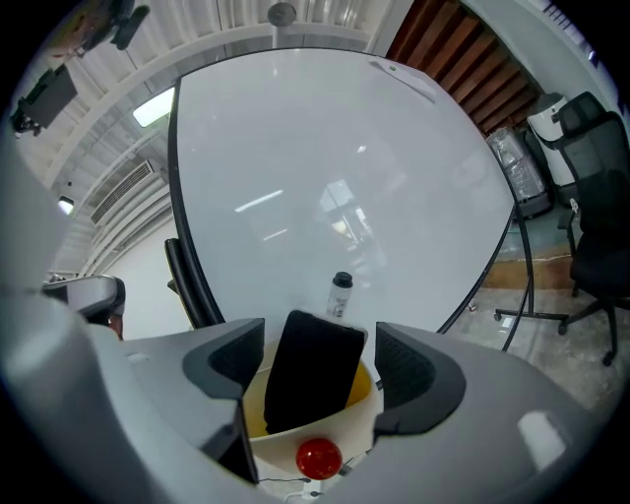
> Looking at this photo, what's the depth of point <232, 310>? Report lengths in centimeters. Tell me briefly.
The depth is 15.6cm.
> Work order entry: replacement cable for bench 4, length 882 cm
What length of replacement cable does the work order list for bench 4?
The work order lists a length of 882 cm.
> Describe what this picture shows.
A fisheye view from a gripper shows its grey jaws around a dark block-like object above a white and yellow container, with a glossy red ball-like object nearby and a large shiny white board behind.
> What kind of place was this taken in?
An indoor workspace or office
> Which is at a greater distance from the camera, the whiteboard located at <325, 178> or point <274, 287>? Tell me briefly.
The whiteboard located at <325, 178> is the more distant one.
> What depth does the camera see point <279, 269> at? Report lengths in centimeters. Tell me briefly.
It's about 17.1cm away.
